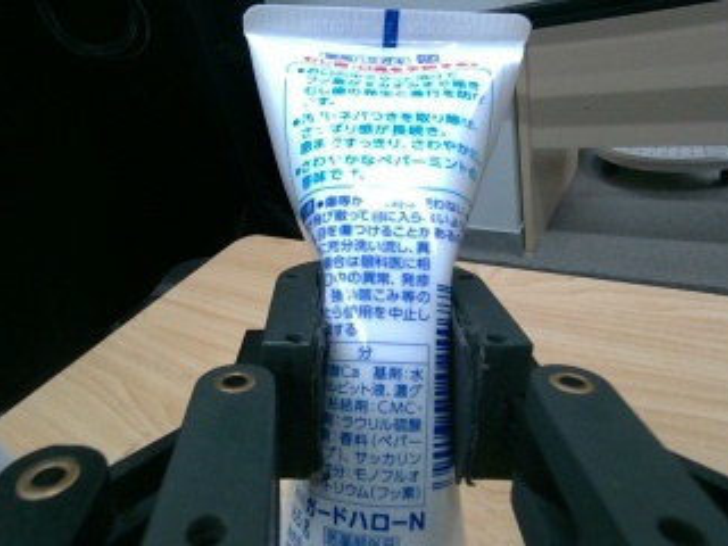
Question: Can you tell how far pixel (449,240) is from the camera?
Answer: Roughly 8.9 centimeters.

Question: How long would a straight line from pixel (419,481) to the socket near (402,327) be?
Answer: I can't see the socket here.

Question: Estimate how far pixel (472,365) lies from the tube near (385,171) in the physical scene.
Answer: 3.7 centimeters or so.

